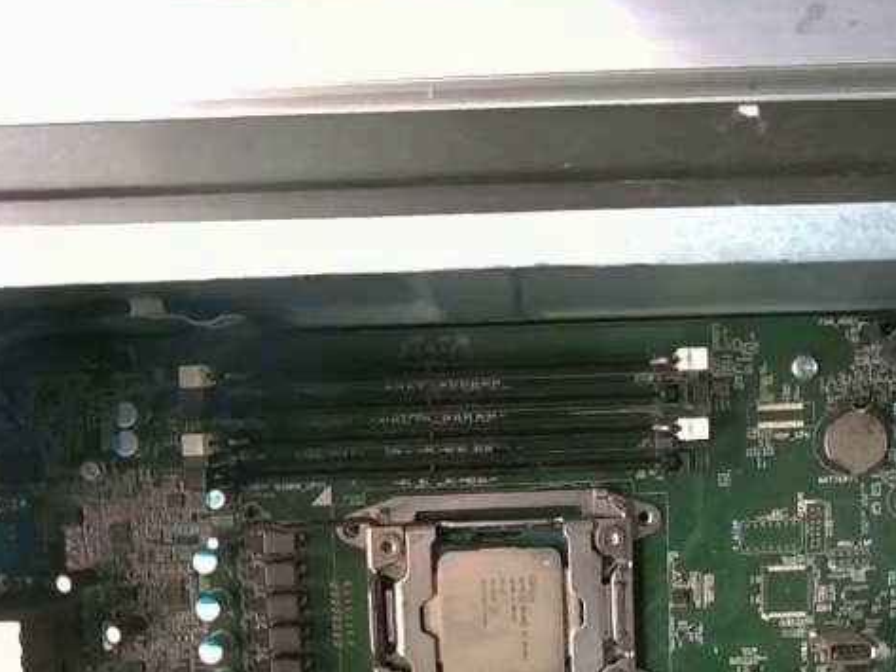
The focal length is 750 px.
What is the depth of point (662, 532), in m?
0.245
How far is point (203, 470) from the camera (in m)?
0.226
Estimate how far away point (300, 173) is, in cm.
8.8
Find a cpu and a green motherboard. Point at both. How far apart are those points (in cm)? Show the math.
Cpu: pixel (501, 616), depth ≈ 23.8 cm
Green motherboard: pixel (781, 604), depth ≈ 24.7 cm
Difference across the image ≈ 9.2 cm
Depth difference = 24.7 − 23.8 = 0.9 cm
Total distance = √(difference across the image² + depth difference²) = √(9.2² + 0.9²) = 9.2 cm
